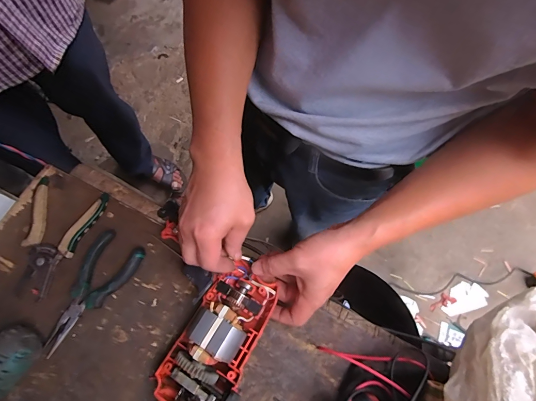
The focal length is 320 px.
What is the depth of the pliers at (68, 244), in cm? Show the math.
Edges: (48, 177), (17, 295)
Real size parallel to the image plane ≈ 16.2 cm
Apparent size = √((48 − 17)² + (295 − 177)²) = 122 px
Distance from the camera = focal length × real size / apparent size = 320 × 16.2 / 122 = 42.5 cm
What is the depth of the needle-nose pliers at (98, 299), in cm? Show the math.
Edges: (115, 231), (47, 345)
Real size parallel to the image plane ≈ 16.8 cm
Apparent size = √((115 − 47)² + (345 − 231)²) = 133 px
Distance from the camera = focal length × real size / apparent size = 320 × 16.8 / 133 = 40.4 cm
